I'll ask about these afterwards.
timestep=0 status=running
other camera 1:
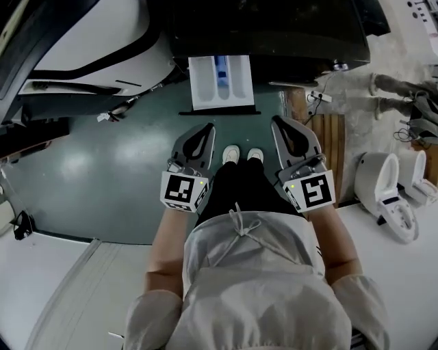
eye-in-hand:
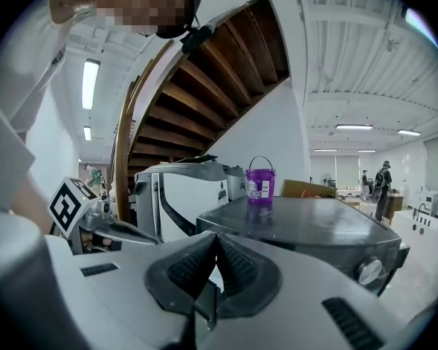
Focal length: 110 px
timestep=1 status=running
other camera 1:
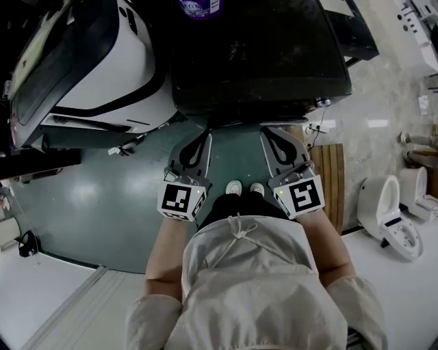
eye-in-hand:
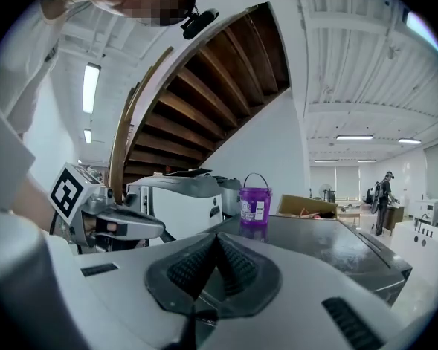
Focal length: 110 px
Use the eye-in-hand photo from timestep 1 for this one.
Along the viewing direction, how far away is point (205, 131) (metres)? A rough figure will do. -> Approx. 1.6 m.
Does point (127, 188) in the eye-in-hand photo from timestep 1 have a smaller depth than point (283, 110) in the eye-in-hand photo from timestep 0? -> Yep.
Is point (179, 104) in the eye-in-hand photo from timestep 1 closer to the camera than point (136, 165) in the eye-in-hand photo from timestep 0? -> Yep.
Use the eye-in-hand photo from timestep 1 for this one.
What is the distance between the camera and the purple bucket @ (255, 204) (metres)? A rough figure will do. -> Approx. 0.5 m.
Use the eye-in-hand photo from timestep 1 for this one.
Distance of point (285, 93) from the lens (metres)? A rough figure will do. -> Approx. 1.4 m.
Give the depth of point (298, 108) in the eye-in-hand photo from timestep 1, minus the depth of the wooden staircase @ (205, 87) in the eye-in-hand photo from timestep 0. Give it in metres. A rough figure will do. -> 0.5 m.
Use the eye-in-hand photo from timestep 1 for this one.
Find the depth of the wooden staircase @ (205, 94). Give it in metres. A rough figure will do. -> Approx. 1.1 m.
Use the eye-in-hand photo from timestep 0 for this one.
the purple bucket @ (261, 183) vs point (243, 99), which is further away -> Point (243, 99).
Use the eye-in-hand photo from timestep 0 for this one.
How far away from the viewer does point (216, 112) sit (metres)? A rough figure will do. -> Approx. 1.6 m.
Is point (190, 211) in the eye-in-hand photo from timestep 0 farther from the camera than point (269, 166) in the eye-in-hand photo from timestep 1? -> Nope.
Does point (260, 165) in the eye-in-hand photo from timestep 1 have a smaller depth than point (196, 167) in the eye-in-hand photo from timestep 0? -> Nope.
